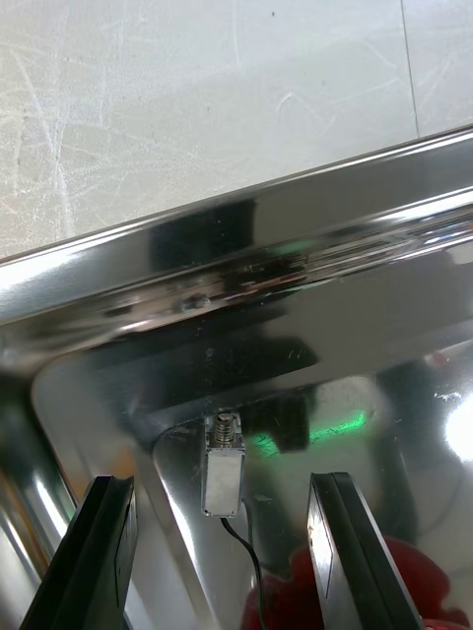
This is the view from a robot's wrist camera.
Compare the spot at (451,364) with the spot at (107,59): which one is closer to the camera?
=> the spot at (107,59)
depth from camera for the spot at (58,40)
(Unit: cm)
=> 9.2 cm
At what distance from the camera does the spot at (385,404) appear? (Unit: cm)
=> 11.8 cm
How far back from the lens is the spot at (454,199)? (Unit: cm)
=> 7.8 cm
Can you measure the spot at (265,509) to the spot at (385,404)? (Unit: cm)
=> 5.1 cm
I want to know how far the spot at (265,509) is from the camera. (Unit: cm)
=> 12.4 cm
